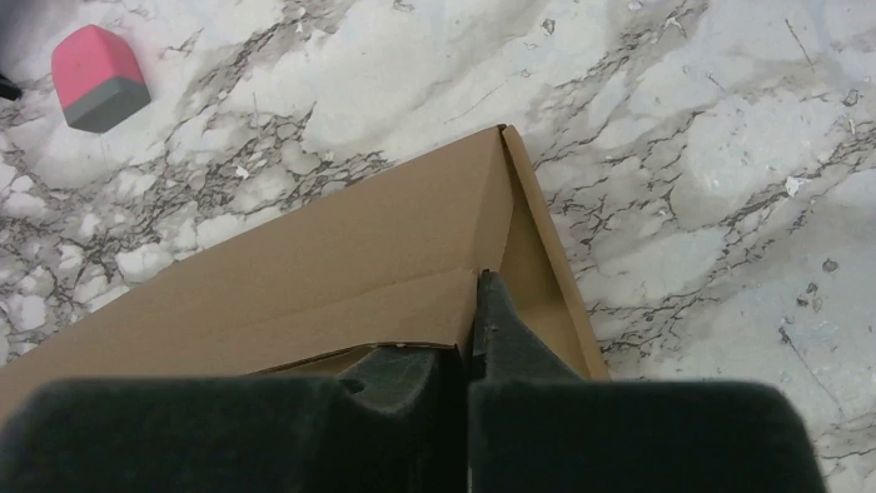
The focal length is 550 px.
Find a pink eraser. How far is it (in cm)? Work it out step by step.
Pixel: (100, 86)
Endpoints: (78, 30), (114, 125)
Apparent size = sqrt((114 - 78)^2 + (125 - 30)^2) = 102 px
True size ≈ 5.6 cm
Distance from the camera = focal length * true size / apparent size = 550 * 5.6 / 102 = 30.2 cm
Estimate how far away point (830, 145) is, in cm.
23.2
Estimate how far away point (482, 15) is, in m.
0.273
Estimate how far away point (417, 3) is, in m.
0.282
